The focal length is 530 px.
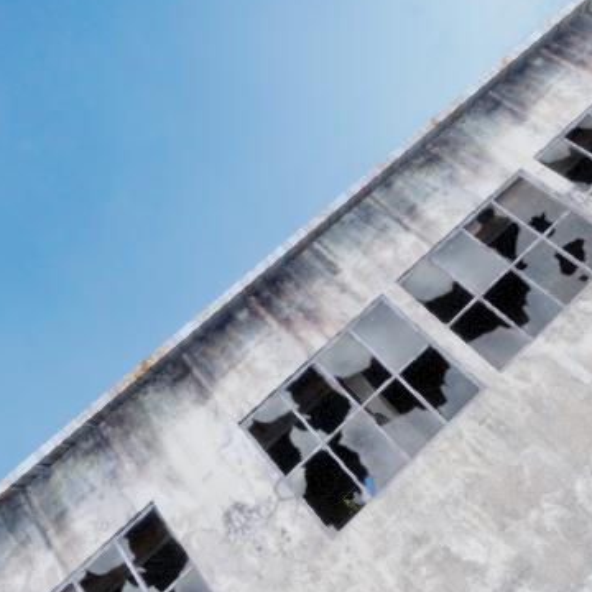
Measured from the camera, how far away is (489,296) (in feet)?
91.1

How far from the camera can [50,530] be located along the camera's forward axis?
960cm

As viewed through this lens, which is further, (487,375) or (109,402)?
(109,402)

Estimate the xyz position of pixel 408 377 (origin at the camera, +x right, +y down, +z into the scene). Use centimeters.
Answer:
(543, 390, 2516)

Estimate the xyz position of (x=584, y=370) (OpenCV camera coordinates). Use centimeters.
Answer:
(504, 130, 906)

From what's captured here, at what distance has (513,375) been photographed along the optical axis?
9247 mm

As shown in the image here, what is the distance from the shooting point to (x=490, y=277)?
2522 cm

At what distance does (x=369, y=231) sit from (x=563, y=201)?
13.1 feet

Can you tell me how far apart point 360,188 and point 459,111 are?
9.87 feet

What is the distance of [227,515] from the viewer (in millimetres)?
9144

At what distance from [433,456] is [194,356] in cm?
489

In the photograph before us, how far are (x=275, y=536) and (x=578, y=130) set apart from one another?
14.9m

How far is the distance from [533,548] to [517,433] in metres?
1.76

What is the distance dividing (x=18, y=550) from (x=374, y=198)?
31.5 ft

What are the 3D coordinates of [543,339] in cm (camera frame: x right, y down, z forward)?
(448, 79, 942)

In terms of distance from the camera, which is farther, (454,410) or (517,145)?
(454,410)

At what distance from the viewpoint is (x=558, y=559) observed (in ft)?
26.2

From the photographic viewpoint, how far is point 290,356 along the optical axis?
10.2m

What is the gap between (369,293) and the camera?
34.2 feet

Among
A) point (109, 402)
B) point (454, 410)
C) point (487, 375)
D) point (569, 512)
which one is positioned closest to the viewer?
point (569, 512)

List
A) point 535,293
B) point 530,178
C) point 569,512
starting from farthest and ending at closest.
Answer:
point 535,293 > point 530,178 > point 569,512

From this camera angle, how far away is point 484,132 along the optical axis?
37.9ft

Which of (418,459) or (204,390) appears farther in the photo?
(204,390)
